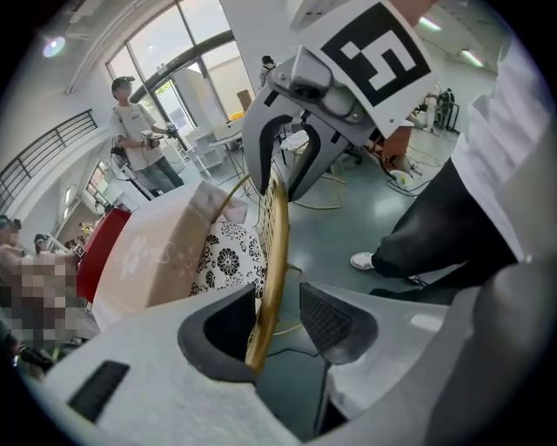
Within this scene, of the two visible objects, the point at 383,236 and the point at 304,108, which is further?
the point at 383,236

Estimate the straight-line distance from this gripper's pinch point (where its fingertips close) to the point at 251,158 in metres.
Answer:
0.126

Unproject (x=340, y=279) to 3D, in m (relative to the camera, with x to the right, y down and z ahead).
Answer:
(0.362, 0.342, 0.687)

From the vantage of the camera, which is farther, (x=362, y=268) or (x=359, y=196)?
(x=359, y=196)

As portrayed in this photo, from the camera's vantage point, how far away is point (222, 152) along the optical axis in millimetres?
2350

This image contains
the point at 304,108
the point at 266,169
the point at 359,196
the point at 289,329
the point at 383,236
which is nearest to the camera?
the point at 304,108

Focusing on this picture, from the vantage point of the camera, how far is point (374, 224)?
817 mm

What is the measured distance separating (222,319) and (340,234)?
91.8 centimetres

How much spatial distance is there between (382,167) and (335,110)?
1.571 meters

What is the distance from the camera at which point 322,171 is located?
0.136 m

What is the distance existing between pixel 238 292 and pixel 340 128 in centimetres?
15.5

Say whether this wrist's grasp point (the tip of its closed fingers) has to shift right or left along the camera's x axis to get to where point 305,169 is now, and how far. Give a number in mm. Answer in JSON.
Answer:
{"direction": "right", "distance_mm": 22}

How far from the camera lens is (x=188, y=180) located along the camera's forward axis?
2.357 meters

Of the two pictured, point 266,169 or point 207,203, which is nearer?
point 266,169

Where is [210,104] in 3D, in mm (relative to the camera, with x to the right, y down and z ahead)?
(-1472, -2494, 2094)

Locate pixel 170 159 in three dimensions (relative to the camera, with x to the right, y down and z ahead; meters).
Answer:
(-2.886, -1.619, 2.732)

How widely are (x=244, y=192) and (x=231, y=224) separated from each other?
3.417ft

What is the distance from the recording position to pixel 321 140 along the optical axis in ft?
0.372

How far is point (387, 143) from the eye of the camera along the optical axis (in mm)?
1072

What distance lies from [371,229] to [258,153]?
0.957 metres

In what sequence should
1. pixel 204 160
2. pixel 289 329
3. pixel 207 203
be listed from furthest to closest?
pixel 204 160
pixel 289 329
pixel 207 203

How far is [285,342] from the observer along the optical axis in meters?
0.565

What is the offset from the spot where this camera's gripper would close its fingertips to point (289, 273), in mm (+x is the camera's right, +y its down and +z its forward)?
(61, 286, 688)

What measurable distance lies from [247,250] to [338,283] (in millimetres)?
585

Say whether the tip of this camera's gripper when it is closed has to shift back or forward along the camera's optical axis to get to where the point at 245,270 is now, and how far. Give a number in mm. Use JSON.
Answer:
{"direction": "forward", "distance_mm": 267}

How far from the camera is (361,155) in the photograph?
1.205m

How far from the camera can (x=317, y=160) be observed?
129 millimetres
